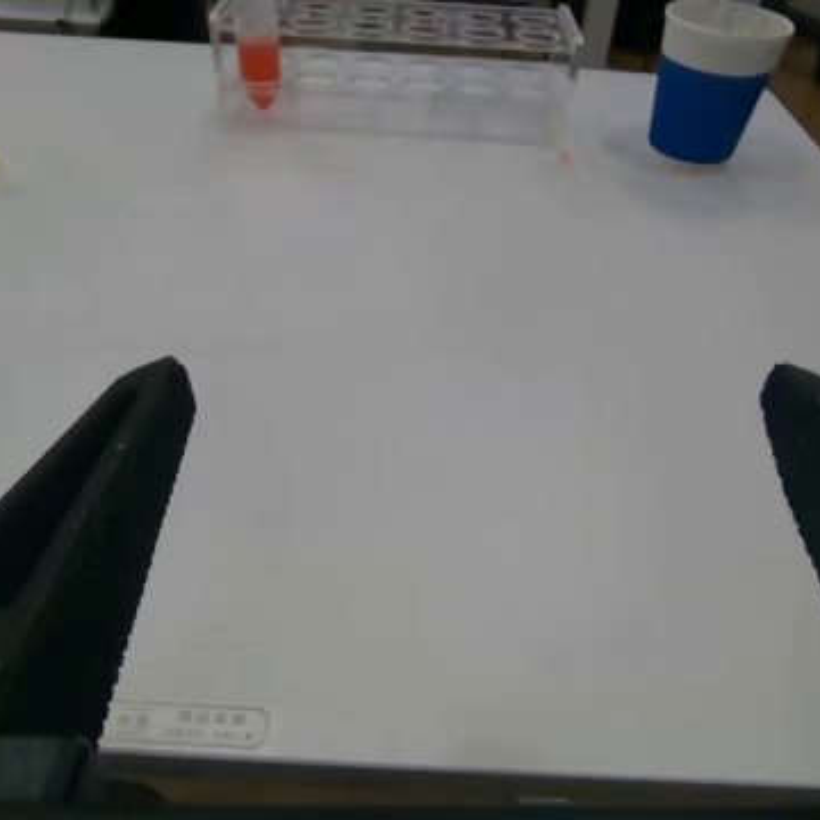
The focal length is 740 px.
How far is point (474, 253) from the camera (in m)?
0.413
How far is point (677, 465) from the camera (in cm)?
30.5
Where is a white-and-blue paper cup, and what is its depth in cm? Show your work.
Location: (725, 42)
Edge pixels: (659, 76), (761, 89)
Span in pixels = sqrt((761 - 659)**2 + (89 - 76)**2) = 103 px
Real span ~ 6.3 cm
Distance from the camera = focal length * real span / span in pixels = 740 * 6.3 / 103 = 45.3 cm
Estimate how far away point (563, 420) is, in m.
0.321
